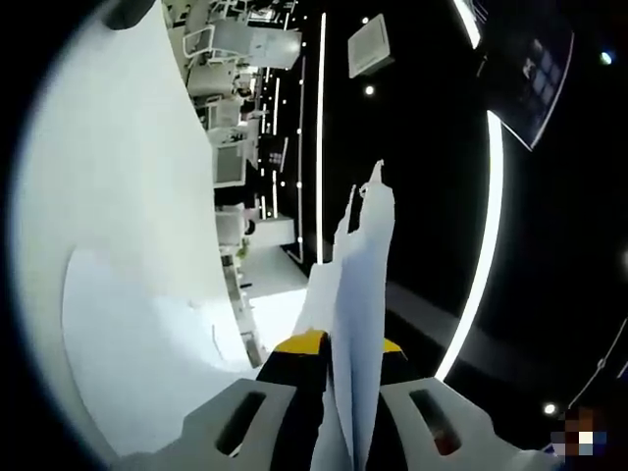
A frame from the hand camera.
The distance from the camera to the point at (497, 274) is 1.648 metres.
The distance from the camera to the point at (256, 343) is 2.791 metres.
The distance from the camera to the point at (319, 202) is 4.426 metres.
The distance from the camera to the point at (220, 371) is 0.280 metres.
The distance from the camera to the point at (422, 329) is 2.645 metres.
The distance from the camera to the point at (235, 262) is 3.096 metres.
